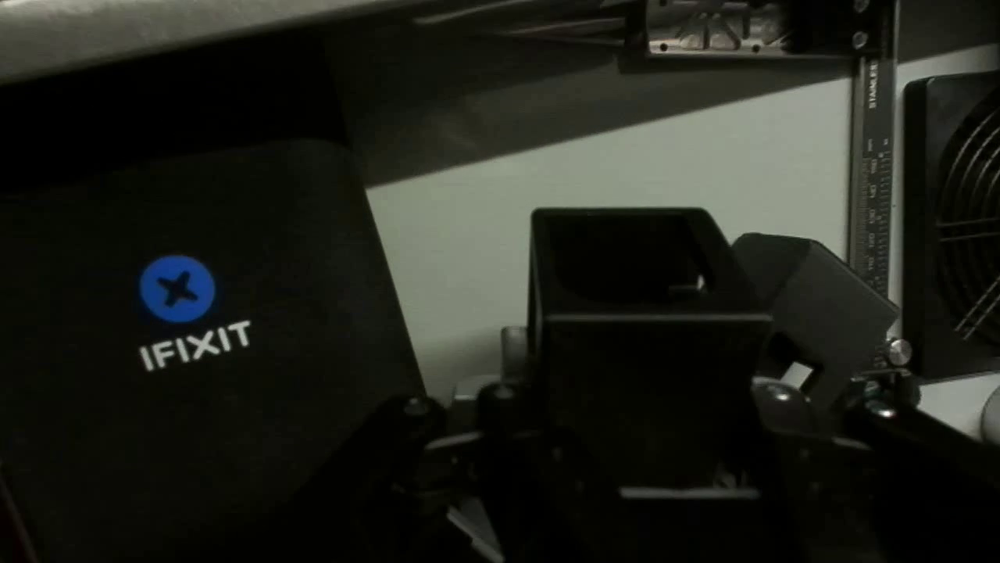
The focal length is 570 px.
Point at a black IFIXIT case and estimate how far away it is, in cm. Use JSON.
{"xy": [187, 312], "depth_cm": 17.6}
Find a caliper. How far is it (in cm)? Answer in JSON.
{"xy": [871, 180], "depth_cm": 23.8}
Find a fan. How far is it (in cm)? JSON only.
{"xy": [964, 226], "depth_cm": 24.2}
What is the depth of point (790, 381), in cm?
20.6
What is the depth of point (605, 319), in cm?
11.1
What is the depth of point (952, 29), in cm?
23.4
